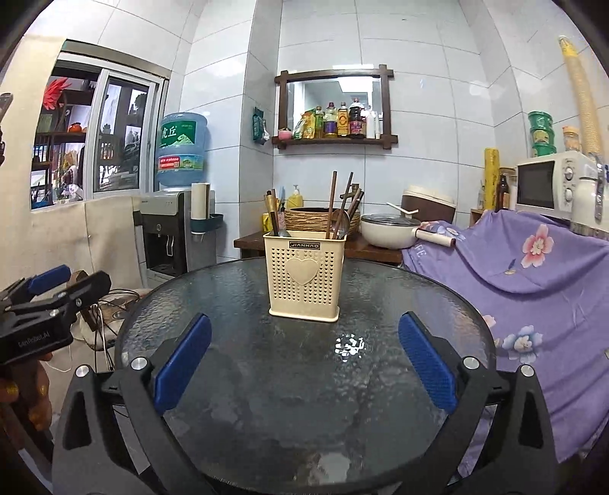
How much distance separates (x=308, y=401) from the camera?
0.233 m

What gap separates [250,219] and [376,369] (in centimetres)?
111.2

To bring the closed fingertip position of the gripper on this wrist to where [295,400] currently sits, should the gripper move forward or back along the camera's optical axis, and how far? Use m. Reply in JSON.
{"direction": "forward", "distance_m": 0.105}

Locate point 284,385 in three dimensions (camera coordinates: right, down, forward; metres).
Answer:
(-0.024, 0.178, 0.259)

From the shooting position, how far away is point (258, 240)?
1.149 metres

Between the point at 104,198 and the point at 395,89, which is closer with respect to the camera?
the point at 104,198

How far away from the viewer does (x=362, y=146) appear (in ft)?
4.257

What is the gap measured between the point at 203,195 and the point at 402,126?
1.178 metres

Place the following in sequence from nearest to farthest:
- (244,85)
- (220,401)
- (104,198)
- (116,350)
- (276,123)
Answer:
(220,401), (116,350), (104,198), (244,85), (276,123)

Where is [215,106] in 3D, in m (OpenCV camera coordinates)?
(-0.499, -0.787, 1.084)

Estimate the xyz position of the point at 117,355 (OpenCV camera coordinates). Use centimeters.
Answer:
(-29.8, 17.6, 25.2)

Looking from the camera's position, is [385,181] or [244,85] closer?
[244,85]

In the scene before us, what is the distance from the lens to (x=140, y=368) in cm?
6.5

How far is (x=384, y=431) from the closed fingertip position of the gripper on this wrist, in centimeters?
19.0

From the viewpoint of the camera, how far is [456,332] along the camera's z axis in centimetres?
35.4

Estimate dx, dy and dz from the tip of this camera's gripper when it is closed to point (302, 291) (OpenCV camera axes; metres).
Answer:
(-0.005, 0.047, 0.288)

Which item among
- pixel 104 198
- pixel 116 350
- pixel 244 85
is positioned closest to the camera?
pixel 116 350

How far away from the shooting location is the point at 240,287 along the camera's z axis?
572 mm

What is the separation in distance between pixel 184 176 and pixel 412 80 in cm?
145.8

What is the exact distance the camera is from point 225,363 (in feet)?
0.964

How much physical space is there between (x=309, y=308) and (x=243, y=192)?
929 mm

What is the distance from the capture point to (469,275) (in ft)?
2.276

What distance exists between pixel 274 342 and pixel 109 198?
109.9cm

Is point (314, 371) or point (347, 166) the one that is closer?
point (314, 371)

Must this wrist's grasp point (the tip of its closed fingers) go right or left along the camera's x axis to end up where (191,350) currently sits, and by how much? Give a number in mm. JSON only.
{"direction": "left", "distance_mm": 54}

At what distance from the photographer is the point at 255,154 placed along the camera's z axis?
124.8cm

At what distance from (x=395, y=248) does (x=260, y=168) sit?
88.4 centimetres
